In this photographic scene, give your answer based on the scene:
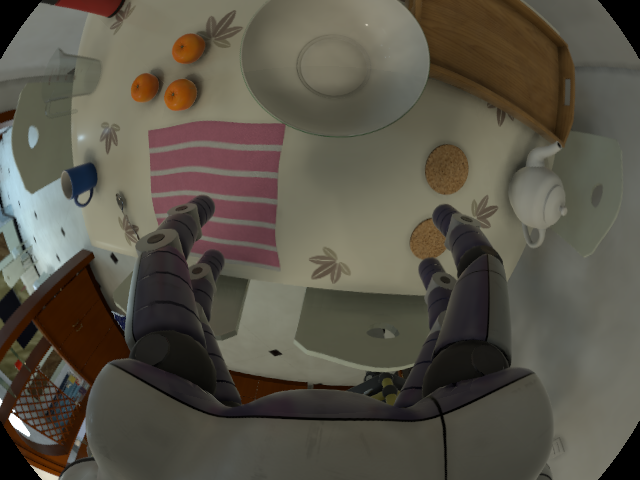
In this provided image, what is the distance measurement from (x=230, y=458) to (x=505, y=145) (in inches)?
22.18

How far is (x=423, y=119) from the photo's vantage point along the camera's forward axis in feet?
1.06

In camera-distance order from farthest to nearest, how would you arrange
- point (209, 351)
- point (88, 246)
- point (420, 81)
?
point (88, 246) > point (420, 81) > point (209, 351)

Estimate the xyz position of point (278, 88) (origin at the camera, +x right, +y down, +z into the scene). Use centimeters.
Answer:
(-6.2, -22.7, 27.4)

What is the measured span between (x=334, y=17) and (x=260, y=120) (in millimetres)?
220

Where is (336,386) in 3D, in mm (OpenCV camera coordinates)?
(188, 1673, 2143)

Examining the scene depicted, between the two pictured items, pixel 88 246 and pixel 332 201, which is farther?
pixel 88 246

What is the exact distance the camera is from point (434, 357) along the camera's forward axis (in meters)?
0.06

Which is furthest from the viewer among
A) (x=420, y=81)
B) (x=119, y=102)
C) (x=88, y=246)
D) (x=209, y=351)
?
(x=88, y=246)

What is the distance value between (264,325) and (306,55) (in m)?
1.76

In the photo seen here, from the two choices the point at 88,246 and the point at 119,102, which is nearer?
the point at 119,102

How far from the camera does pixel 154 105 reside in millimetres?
303

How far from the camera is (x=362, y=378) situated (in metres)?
2.07

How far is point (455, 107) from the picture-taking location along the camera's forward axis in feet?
1.00

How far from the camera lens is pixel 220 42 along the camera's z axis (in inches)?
10.10

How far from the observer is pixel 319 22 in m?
0.23

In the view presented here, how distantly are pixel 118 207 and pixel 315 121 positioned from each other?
0.54 meters

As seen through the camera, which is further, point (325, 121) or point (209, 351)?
point (325, 121)

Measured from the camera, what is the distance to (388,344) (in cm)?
44.7

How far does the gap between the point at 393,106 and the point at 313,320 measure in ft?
1.49

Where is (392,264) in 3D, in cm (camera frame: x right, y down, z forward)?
(15.8, 5.3, 46.4)

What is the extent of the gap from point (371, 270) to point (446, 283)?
0.30 metres

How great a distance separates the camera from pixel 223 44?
259 mm
